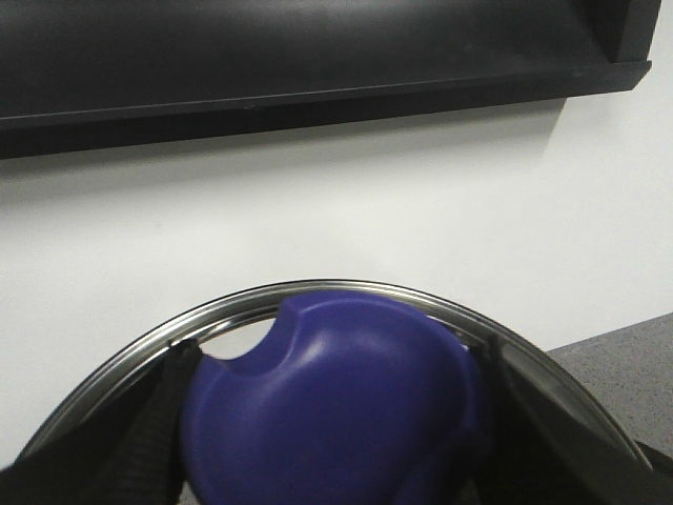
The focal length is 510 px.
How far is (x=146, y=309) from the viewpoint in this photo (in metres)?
0.404

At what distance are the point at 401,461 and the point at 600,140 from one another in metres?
0.520

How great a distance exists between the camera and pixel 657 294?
633 millimetres

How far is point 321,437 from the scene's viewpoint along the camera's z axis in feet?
0.305

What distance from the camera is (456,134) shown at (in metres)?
0.461

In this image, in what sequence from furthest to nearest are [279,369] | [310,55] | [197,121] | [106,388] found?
1. [310,55]
2. [197,121]
3. [106,388]
4. [279,369]

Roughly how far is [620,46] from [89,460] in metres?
0.452

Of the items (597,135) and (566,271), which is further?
(566,271)

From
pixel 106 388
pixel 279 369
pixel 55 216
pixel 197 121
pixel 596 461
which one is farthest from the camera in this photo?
pixel 55 216

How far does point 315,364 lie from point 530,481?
41 millimetres

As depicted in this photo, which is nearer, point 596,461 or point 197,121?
point 596,461

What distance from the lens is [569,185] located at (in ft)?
1.738

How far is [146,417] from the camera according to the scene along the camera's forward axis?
3.01 inches

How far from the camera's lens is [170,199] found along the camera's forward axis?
38.3 centimetres

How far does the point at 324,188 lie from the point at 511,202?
199mm

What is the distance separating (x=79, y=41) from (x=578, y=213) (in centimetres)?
48.2

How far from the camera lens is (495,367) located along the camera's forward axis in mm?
92

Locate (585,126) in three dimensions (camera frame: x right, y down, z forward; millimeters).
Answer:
(244, -101, 513)

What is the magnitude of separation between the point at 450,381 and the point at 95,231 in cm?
33.6

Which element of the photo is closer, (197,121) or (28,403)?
(197,121)

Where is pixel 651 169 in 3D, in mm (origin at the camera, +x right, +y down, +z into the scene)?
(339, -64, 561)

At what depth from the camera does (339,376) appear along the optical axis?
0.322ft

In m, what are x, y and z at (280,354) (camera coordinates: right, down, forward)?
(-0.011, 0.024, 0.098)
